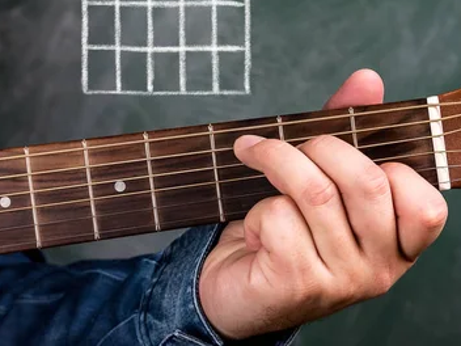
Along its longest axis, the fret wire at (32, 195) measures 0.050 m.
By my estimate, the fret wire at (32, 195) is 0.556 m from the camera.
